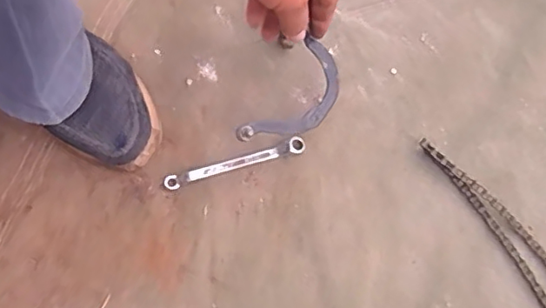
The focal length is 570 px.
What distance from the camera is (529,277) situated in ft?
1.766

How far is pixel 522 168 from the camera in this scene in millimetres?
564

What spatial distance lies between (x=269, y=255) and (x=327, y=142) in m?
0.125

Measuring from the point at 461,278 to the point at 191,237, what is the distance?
0.259 metres

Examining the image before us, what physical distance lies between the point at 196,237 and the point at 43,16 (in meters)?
0.263

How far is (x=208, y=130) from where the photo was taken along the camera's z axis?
0.571 m

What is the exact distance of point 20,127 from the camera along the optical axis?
1.875 ft

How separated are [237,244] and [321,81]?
18.5cm

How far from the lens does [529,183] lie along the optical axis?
562 mm

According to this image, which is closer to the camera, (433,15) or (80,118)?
(80,118)

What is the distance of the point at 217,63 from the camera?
59.1cm

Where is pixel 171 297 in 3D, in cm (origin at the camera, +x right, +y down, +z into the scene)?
(-9.4, 13.4, 53.3)

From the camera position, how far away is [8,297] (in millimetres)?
540

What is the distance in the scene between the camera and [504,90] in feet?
1.905

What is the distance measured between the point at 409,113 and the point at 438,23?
0.349ft

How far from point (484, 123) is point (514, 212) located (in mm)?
91

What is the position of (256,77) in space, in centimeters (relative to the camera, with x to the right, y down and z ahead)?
(-1.7, -7.9, 58.8)

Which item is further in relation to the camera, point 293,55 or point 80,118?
point 293,55

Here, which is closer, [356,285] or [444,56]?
[356,285]

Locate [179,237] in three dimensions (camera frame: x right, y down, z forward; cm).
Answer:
(-9.0, 8.0, 55.0)

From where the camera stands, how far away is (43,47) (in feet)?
1.292
